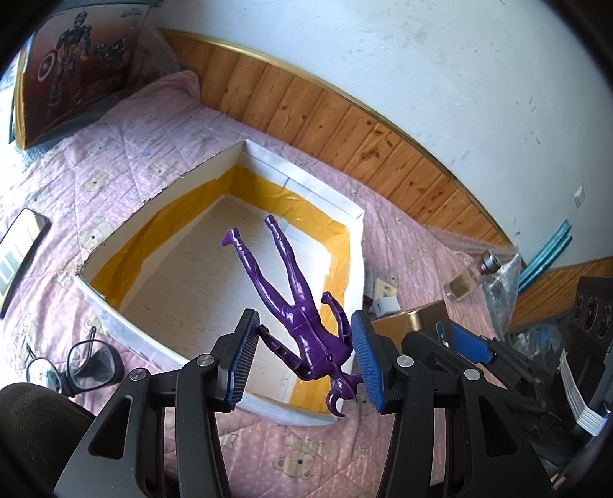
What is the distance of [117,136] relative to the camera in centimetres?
35.7

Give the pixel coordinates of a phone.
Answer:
(18, 253)

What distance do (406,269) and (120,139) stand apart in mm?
750

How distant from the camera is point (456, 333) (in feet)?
0.473

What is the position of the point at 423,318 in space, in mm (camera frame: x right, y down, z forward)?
(73, 40, 128)

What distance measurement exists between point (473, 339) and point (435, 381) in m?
0.104

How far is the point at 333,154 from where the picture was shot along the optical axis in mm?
690

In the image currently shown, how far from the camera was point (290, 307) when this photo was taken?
0.389ft

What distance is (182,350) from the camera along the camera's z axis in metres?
0.225

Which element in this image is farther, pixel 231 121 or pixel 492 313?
pixel 492 313

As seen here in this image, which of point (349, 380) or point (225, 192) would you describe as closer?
point (349, 380)

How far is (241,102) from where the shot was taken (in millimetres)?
603

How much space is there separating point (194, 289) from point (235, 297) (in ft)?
0.180

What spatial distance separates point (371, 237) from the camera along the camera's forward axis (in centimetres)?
56.6

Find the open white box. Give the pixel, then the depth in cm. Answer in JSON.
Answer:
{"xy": [356, 245], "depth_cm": 31.1}

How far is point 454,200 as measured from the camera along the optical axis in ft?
2.326

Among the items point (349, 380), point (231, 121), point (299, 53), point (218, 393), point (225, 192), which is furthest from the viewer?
point (231, 121)

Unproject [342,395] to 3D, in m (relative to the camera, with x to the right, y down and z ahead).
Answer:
(0.020, 0.071, 0.103)

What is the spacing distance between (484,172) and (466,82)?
32.3 cm
